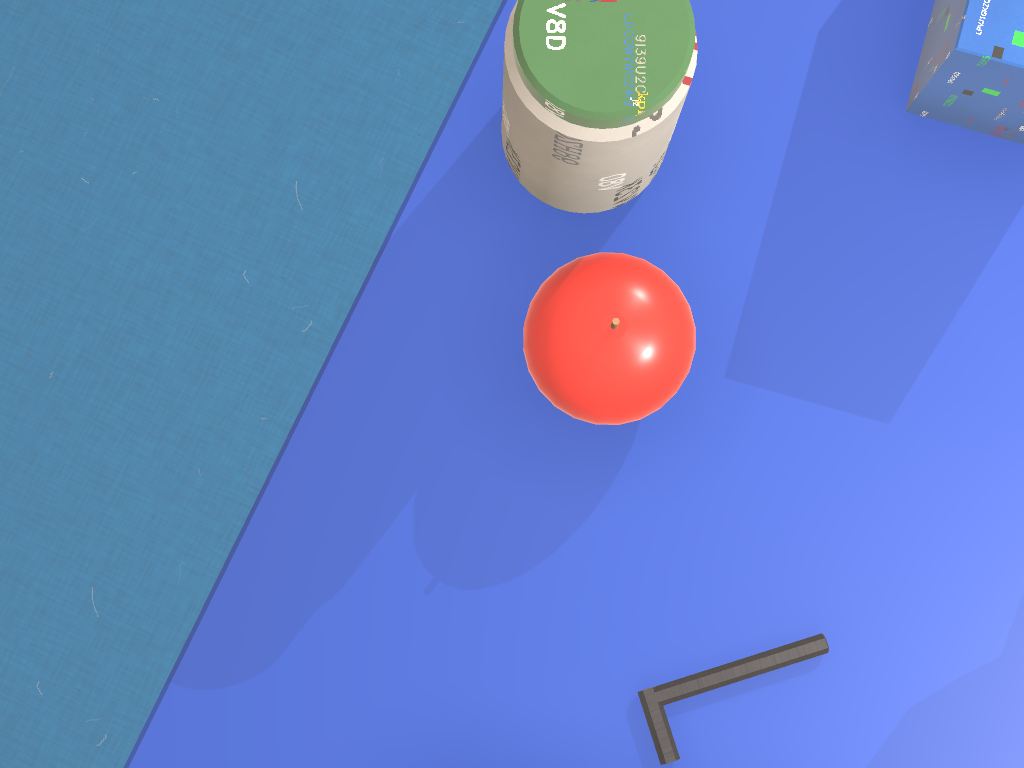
Seen from the camera, which is farther off, the jar at (593, 96) or the hex key at (714, 681)?
=> The hex key is deeper.
Estimate depth: pixel (709, 79). [centimeters]
=> About 78.7 centimetres from the camera.
How far is pixel (809, 476) beyond pixel (585, 58) as seen from the camera, in centimeters?
=> Around 11.9 centimetres, I think.
Looking at this photo, what's the depth of pixel (951, 73), in centimeters?
=> Around 72.9 centimetres.
What's the depth to pixel (902, 538), in centimeters?
=> 76.4 centimetres.
How far does the camera sit from pixel (959, 175), in centimeters?
=> Around 78.3 centimetres.
How far apart, point to point, are pixel (951, 73) and pixel (585, 58), in centimeters?
=> The distance is about 15.8 centimetres.
